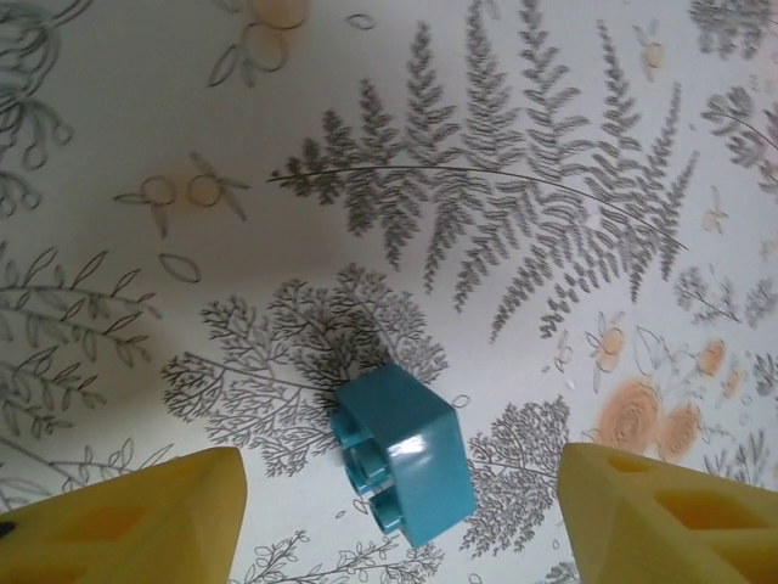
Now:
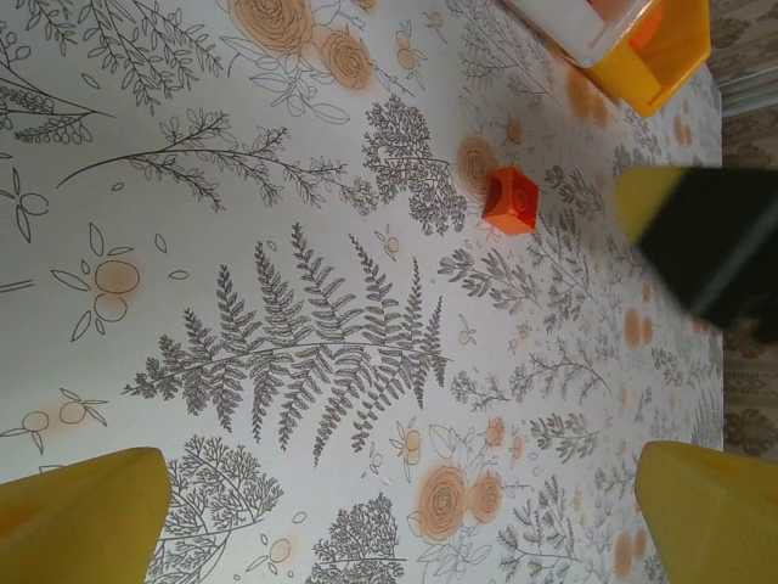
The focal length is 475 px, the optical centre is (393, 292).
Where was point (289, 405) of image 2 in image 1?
[475, 254]
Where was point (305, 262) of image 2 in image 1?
[533, 49]
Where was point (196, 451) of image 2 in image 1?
[351, 285]
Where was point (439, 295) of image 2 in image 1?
[694, 149]
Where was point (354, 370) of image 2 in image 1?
[564, 228]
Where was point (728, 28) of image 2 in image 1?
out of view
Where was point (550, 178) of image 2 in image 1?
out of view
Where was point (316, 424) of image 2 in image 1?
[503, 288]
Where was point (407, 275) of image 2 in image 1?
[662, 109]
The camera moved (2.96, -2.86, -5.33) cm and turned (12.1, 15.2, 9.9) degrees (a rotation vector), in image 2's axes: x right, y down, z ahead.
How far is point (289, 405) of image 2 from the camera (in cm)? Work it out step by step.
In image 1: (475, 254)
Lens distortion: small
Corrected for the turn = (475, 254) rotated by (-12.1, -15.2, -9.9) degrees = (349, 352)
Disparity in x = 349 - 289 = 60 px
Pixels from centre = 349 - 393 = -44 px
Depth = (focal length * move right - pixels from centre * move ahead) / disparity = (475 * 2.96 - (-44) * (-5.33)) / 60 = (1406 - 234.52) / 60 = 1171.48 / 60 = 19.5 cm
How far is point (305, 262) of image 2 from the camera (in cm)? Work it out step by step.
In image 1: (533, 49)
Lens distortion: small
Corrected for the turn = (533, 49) rotated by (-12.1, -15.2, -9.9) degrees = (367, 162)
Disparity in y = 162 - 262 = -100 px
Pixels from centre = 162 - 292 = -130 px
Depth = (focal length * move down - pixels from centre * move ahead) / disparity = (475 * (-2.86) - (-130) * (-5.33)) / (-100) = (-1358.5 - 692.9) / (-100) = -2051.4 / (-100) = 20.5 cm
